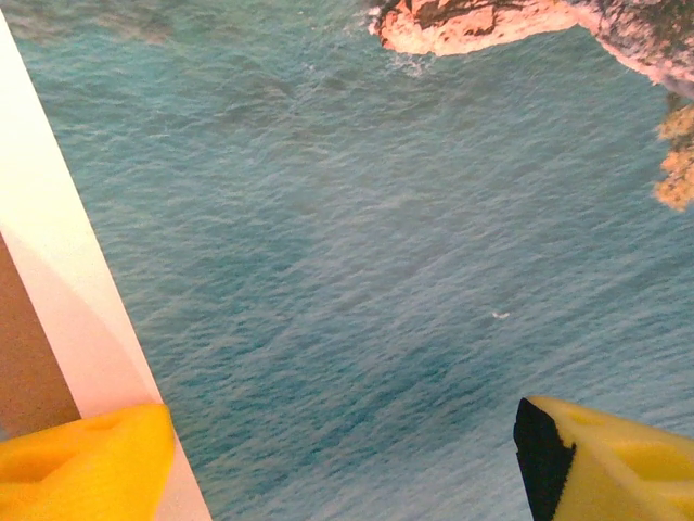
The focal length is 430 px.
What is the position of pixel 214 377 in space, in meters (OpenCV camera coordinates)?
(-0.028, 0.026, 0.095)

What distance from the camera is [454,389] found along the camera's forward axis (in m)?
0.11

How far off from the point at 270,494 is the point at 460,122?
10.1cm

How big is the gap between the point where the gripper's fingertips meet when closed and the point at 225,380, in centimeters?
2.9

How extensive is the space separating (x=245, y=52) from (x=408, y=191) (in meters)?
0.05

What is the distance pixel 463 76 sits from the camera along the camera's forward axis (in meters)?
0.11

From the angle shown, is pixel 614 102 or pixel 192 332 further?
pixel 614 102

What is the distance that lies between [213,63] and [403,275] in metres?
0.07

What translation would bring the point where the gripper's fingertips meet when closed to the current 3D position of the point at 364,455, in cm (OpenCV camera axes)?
(0.4, 1.2, 0.9)

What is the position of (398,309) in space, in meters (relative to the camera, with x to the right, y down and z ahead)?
(0.014, 0.012, 0.105)

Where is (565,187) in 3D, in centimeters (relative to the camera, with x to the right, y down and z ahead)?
(6.1, -2.0, 11.5)

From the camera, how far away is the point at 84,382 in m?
0.09

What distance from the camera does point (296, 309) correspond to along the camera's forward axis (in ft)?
0.32

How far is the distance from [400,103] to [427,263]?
40 mm

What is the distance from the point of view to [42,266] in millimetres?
87

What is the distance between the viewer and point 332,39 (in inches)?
3.95

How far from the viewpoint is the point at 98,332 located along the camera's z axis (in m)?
0.09

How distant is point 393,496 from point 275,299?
0.188 feet

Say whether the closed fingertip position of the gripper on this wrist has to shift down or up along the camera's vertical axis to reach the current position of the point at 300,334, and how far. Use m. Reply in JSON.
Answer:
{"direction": "up", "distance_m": 0.018}

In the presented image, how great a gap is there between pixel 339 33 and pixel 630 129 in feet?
0.28

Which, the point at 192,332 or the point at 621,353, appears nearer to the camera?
the point at 192,332

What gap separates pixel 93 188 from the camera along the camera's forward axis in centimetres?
8.9

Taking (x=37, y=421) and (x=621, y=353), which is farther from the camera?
(x=621, y=353)

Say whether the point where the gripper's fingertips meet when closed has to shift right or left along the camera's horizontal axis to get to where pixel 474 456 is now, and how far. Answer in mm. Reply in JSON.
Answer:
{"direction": "right", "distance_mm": 33}

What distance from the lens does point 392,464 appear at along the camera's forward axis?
0.343 ft
